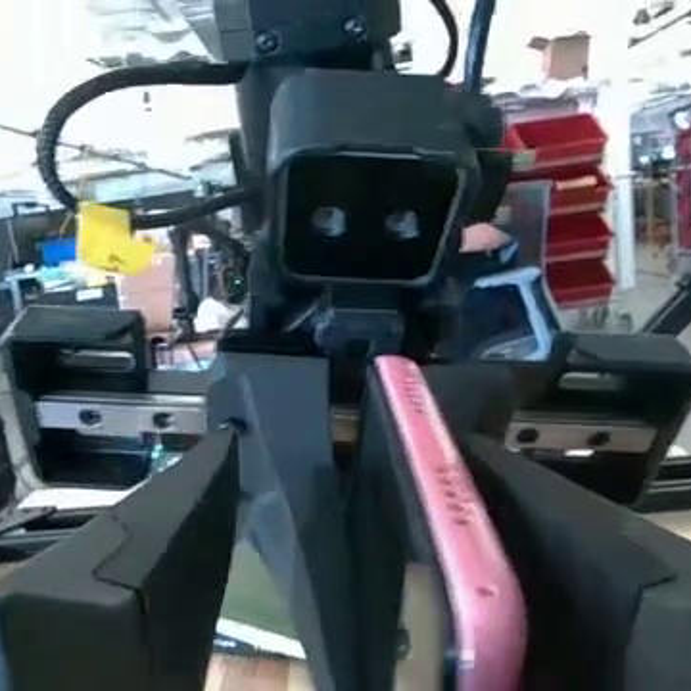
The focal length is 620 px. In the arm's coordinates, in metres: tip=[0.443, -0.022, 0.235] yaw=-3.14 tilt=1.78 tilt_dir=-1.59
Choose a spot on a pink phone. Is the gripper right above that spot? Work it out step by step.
Pink phone: at (463, 601)
Where the gripper would land: (360, 534)
Gap right in the image ≈ 0.007 m
Gap up in the image ≈ -0.045 m
Image right, in the arm's axes = (cos(yaw), sin(yaw)) = (cos(-3.14), sin(-3.14)) = (-1.000, -0.002)
Image up, in the arm's axes = (-sin(yaw), cos(yaw)) = (0.002, -1.000)
Move = gap right · image right + gap up · image up = 0.007 · (-1.000, -0.002) + (-0.045) · (0.002, -1.000) = (-0.007, 0.045) m
Goal = tip + move = (0.443, -0.022) + (-0.007, 0.045) = (0.436, 0.023) m
Length of the move = √((-0.007)² + 0.045²) = 0.046 m
Lined up (within 0.02 m)? 0.046 ≥ 0.02, so no
